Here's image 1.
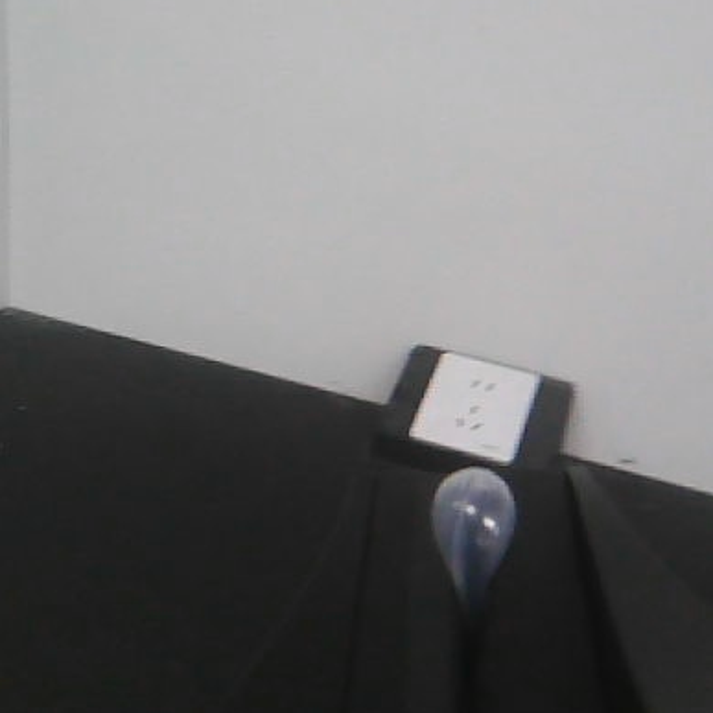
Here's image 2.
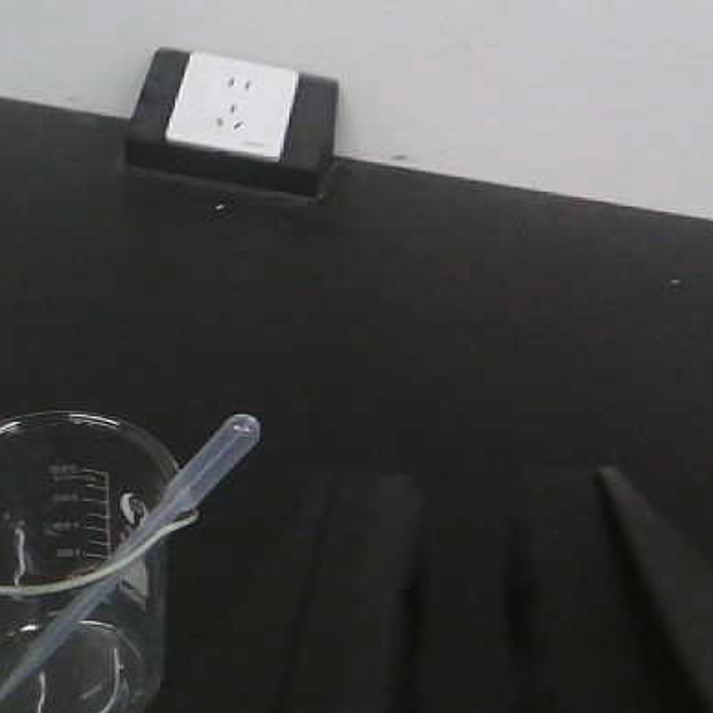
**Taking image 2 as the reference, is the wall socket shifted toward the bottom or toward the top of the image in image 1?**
toward the bottom

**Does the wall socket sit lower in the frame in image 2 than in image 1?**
no

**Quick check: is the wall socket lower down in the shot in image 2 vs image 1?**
no

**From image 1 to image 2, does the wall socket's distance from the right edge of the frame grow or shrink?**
grow

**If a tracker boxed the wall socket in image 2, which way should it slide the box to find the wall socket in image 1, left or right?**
right

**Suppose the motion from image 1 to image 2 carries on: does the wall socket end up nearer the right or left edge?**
left

